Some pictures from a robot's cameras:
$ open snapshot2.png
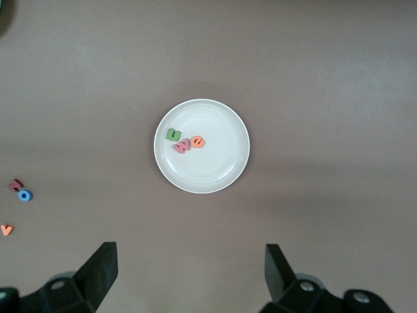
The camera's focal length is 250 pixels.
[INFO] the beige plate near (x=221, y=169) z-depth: 551mm
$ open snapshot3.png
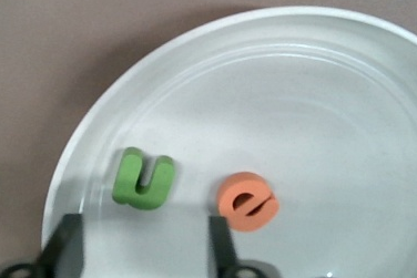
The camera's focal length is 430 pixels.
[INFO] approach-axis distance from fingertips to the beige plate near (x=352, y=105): 28mm
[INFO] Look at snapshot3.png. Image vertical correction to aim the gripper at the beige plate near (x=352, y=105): Up
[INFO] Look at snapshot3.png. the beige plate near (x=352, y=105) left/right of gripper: Right
